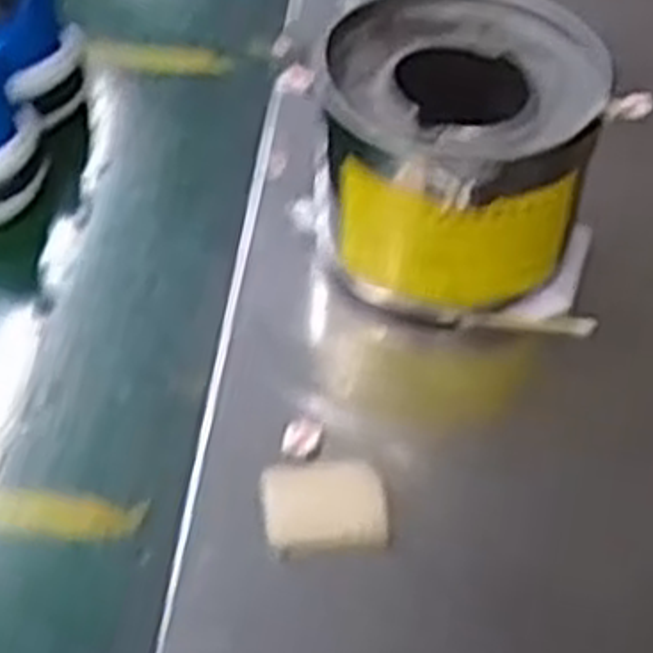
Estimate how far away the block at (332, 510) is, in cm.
61.1
